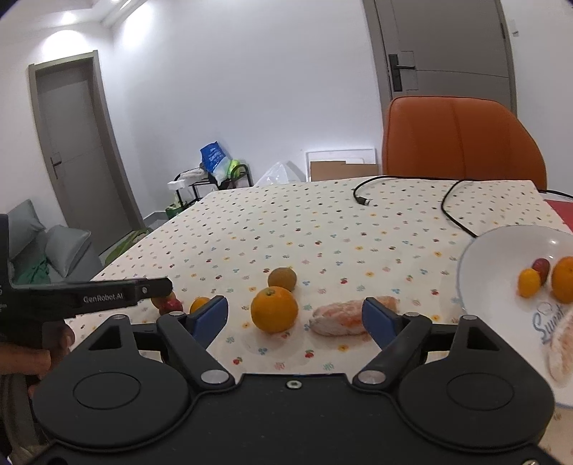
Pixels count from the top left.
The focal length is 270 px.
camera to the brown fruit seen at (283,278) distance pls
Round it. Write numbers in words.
Twenty-five centimetres.
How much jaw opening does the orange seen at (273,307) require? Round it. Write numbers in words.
Four centimetres.
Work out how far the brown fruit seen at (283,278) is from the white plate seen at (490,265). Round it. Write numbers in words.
Twenty centimetres.
